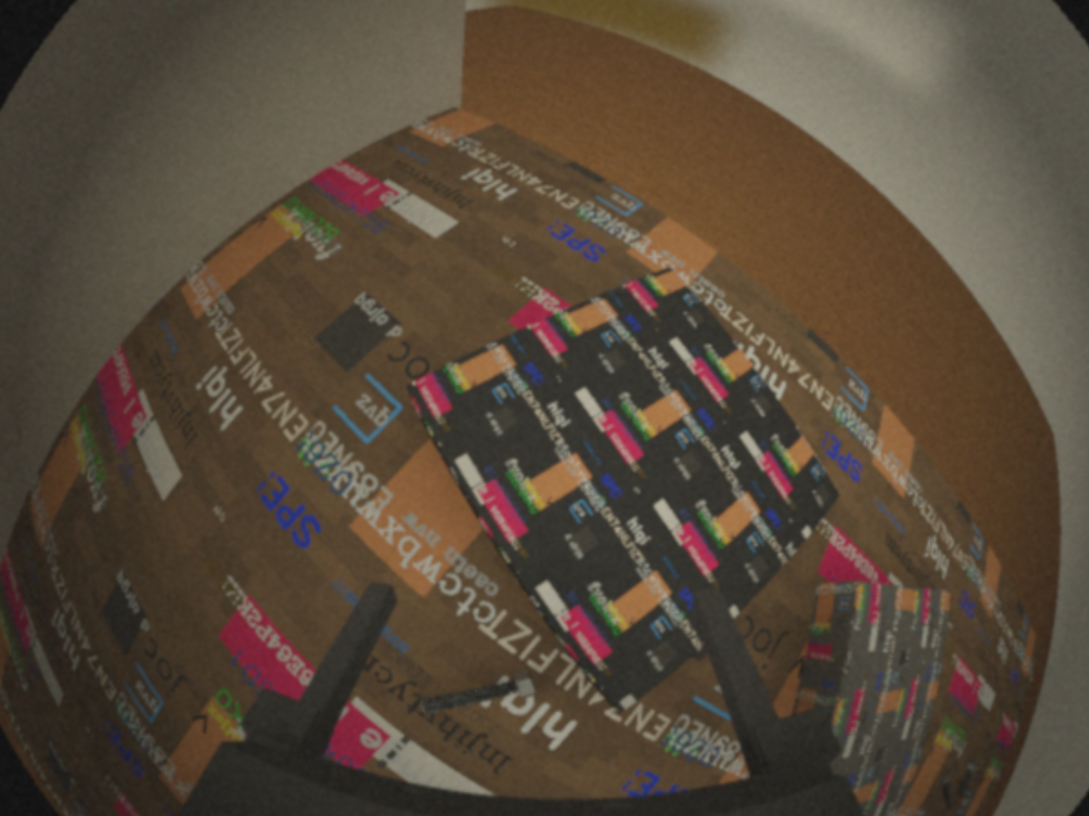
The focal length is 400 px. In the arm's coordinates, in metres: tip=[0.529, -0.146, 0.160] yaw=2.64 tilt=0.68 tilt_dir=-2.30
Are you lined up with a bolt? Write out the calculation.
Bolt: at (481, 694)
Going straight down, the gripper lands at: (520, 587)
Error right in the picture ≈ -0.022 m
Error up in the picture ≈ -0.062 m
Picture right, in the arm's axes = (cos(yaw), sin(yaw)) = (cos(2.64), sin(2.64)) = (-0.877, 0.481)
Picture up, in the arm's axes = (-sin(yaw), cos(yaw)) = (-0.481, -0.877)
Move = error right × picture right + error up × picture up = -0.022 × (-0.877, 0.481) + (-0.062) × (-0.481, -0.877) = (0.049, 0.044) m
Target = tip + move = (0.529, -0.146) + (0.049, 0.044) = (0.578, -0.102) m
Length of the move = √(0.049² + 0.044²) = 0.066 m
Lined up (within 0.02 m)? 0.066 ≥ 0.02, so no
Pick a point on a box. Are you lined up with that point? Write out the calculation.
Box: at (627, 473)
Going straight down, the gripper lands at: (520, 587)
Error right in the picture ≈ 0.049 m
Error up in the picture ≈ 0.060 m
Picture right, in the arm's axes = (cos(yaw), sin(yaw)) = (cos(2.64), sin(2.64)) = (-0.877, 0.481)
Picture up, in the arm's axes = (-sin(yaw), cos(yaw)) = (-0.481, -0.877)
Move = error right × picture right + error up × picture up = 0.049 × (-0.877, 0.481) + 0.060 × (-0.481, -0.877) = (-0.072, -0.029) m
Target = tip + move = (0.529, -0.146) + (-0.072, -0.029) = (0.457, -0.175) m
Length of the move = √((-0.072)² + (-0.029)²) = 0.078 m
Lined up (within 0.02 m)? 0.078 ≥ 0.02, so no
